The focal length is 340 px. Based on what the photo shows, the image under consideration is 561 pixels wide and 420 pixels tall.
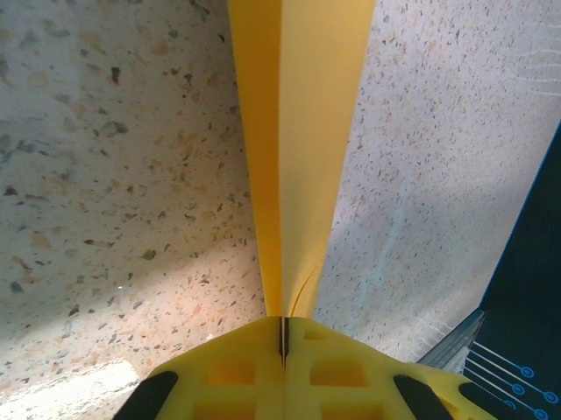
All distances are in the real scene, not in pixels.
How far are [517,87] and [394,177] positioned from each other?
0.591 ft

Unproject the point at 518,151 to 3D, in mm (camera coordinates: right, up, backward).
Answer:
(249, 60, -353)

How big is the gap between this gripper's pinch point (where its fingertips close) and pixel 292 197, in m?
0.04

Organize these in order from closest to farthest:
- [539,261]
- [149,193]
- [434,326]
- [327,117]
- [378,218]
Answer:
[149,193]
[327,117]
[378,218]
[434,326]
[539,261]

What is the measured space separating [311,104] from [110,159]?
61mm

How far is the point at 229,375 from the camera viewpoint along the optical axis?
0.07m

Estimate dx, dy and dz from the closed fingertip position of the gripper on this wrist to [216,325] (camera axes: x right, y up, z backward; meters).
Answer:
(-0.025, -0.009, -0.035)

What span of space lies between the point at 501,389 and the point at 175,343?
677mm

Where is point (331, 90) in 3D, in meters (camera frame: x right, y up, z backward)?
(0.017, 0.040, -0.115)

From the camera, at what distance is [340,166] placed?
137mm

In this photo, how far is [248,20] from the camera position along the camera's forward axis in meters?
0.09

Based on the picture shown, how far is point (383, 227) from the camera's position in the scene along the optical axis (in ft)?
0.64

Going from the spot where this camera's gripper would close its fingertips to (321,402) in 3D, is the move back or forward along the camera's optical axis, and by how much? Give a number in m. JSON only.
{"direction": "back", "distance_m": 0.038}

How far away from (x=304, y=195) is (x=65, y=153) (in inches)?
2.76

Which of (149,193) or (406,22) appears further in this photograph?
(406,22)

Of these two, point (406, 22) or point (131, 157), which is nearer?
point (131, 157)

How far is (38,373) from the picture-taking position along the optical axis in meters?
0.09

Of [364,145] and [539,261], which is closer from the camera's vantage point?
[364,145]

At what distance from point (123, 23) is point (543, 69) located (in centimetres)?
37.1

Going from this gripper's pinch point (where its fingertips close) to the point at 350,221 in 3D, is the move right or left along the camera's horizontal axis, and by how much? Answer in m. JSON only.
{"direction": "right", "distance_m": 0.033}

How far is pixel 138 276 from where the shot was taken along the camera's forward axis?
98 millimetres

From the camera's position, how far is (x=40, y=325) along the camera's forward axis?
0.273 ft

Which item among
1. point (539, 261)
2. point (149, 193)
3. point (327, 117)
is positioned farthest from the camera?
point (539, 261)

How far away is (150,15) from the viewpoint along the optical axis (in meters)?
0.07

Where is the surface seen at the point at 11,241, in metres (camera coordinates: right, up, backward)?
(-0.058, -0.007, -0.073)

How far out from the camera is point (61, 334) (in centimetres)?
8.8

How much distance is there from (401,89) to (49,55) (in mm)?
138
